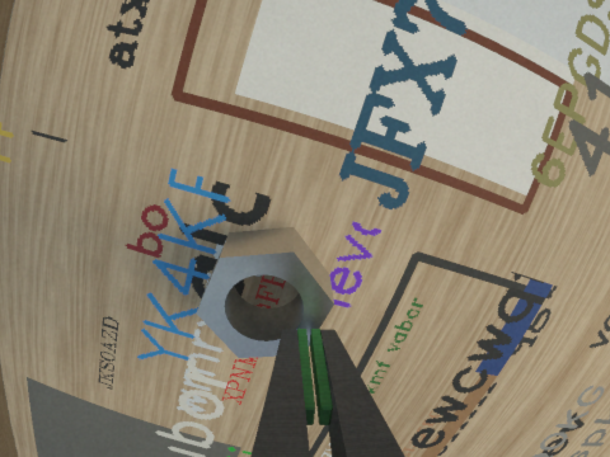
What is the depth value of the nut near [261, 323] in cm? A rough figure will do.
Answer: approx. 12 centimetres
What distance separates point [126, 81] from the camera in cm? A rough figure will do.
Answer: approx. 10 centimetres
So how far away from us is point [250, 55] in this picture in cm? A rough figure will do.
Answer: approx. 10 centimetres
